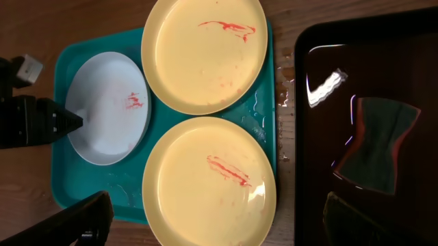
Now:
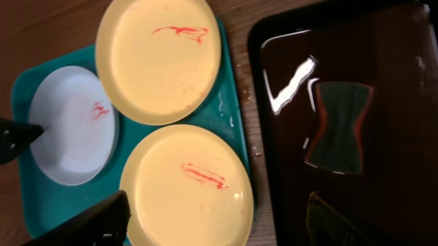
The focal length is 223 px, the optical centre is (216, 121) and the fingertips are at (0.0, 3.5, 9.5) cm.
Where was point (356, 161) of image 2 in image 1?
[390, 181]
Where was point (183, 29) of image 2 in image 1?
[231, 25]
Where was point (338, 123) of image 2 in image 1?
[377, 140]
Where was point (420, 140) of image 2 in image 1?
out of view
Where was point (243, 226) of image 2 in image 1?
[261, 226]
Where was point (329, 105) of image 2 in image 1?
[369, 121]
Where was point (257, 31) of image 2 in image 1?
[306, 36]
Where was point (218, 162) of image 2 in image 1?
[245, 159]
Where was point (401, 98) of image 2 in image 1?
out of view
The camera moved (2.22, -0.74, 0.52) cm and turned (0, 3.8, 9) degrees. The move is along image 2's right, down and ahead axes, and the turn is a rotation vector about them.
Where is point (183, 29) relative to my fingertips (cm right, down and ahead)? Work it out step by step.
Same point in image 1: (231, 25)
Lens distortion: small
Corrected for the turn = (231, 25) rotated by (0, -3.8, -9) degrees = (201, 25)
Shift in x = 201 - 183 = 18 px
Pixels from centre = 201 - 216 = -15 px
Depth = (focal length * move right - pixels from centre * move ahead) / shift = (223 * 2.22 - (-15) * 0.52) / 18 = (495.06 - (-7.8)) / 18 = 502.86 / 18 = 27.9 cm
Right of the camera ≈ -4.2 cm
Down from the camera ≈ -11.7 cm
Offset = (right, down, depth) - fingertips = (-4.2, -11.7, 27.9) - (0.0, 3.5, 9.5) = (-4.2, -15.2, 18.4) cm
Would the fingertips close on that exact spot? no
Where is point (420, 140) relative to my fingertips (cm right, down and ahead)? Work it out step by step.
Same point in image 1: out of view, so can't triangulate
Estimated depth ≈ 21.6 cm
Right of the camera ≈ 20.0 cm
Down from the camera ≈ 1.8 cm
Offset = (right, down, depth) - fingertips = (20.0, 1.8, 21.6) - (0.0, 3.5, 9.5) = (20.0, -1.7, 12.1) cm
Would the fingertips close on that exact spot? no
